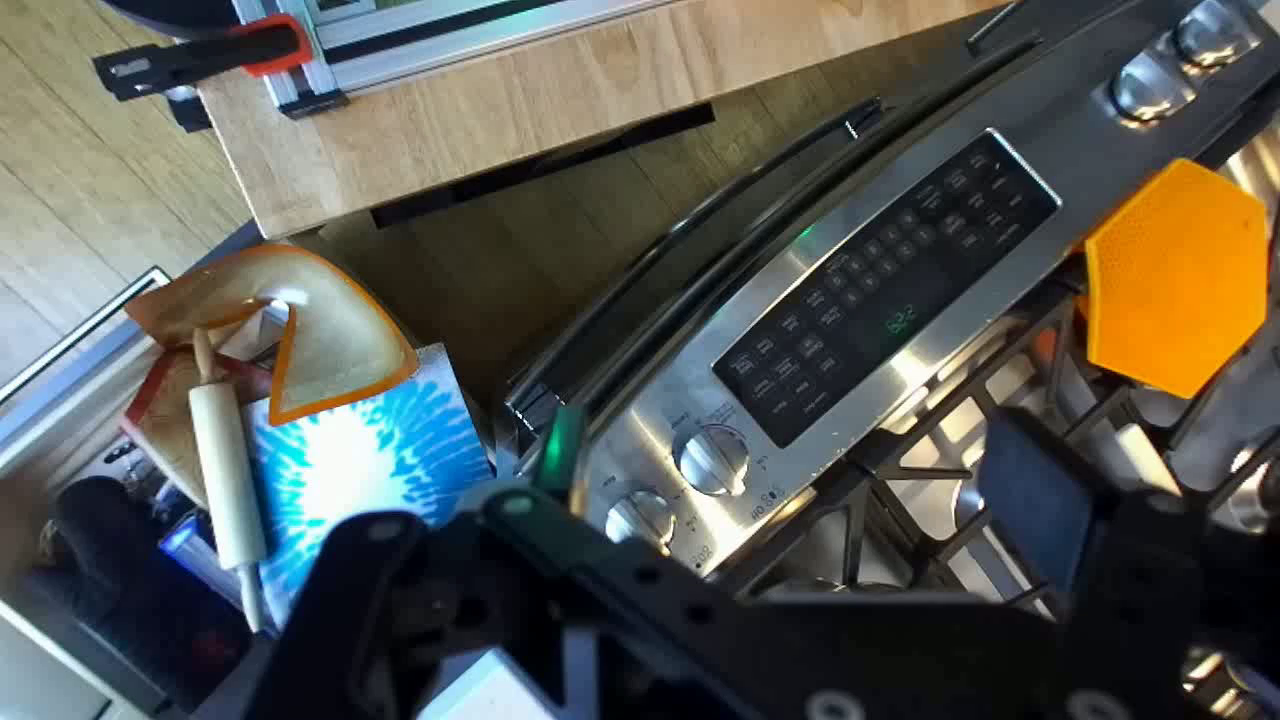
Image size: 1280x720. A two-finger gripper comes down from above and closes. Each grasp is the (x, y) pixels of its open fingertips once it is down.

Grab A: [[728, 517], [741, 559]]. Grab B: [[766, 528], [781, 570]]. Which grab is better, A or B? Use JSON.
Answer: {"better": "B", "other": "misses"}

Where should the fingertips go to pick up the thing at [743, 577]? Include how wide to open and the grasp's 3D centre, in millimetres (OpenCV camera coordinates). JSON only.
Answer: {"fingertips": [[774, 519], [801, 550]], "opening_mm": 32, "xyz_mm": [110, 131, 559]}

